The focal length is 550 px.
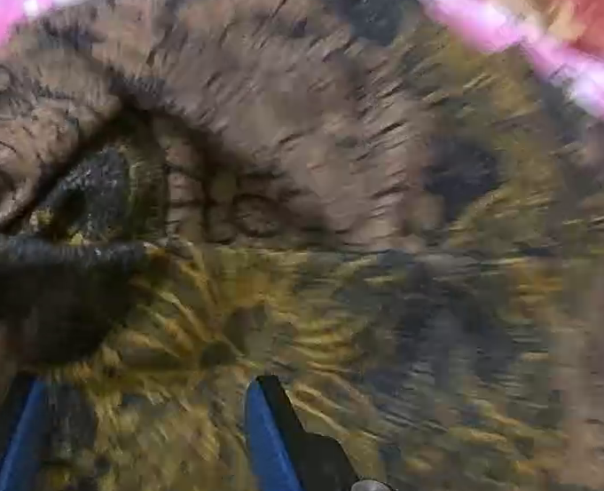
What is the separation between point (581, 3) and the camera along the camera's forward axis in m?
0.71

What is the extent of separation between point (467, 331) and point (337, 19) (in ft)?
0.37

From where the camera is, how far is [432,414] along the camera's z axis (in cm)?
14.9

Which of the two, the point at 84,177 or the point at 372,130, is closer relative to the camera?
the point at 84,177

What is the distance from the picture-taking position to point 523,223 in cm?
17.6

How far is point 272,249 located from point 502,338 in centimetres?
7.8

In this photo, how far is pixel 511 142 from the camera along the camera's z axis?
18.5cm

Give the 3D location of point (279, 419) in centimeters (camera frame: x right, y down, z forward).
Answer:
(-0.3, 3.3, 10.0)

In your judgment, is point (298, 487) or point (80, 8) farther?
point (80, 8)

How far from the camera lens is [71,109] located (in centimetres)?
11.3

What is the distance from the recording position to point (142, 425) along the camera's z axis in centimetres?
11.8

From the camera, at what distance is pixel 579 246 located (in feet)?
0.61

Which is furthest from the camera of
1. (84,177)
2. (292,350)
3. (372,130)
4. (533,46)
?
(533,46)

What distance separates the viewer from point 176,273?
12.6 cm

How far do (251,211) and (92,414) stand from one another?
0.06 metres

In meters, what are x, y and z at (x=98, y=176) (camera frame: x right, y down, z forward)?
(-0.043, -0.015, 0.111)

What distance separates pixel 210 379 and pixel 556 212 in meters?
0.14

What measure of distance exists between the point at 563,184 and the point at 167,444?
0.564ft

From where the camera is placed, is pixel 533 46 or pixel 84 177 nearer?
pixel 84 177

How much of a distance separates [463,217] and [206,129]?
0.09 metres

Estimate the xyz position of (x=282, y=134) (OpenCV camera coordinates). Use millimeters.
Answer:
(-5, -30, 148)

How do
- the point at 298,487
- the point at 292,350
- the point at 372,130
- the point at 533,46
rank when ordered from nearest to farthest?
the point at 298,487 < the point at 292,350 < the point at 372,130 < the point at 533,46

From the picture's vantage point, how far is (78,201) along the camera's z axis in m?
0.11
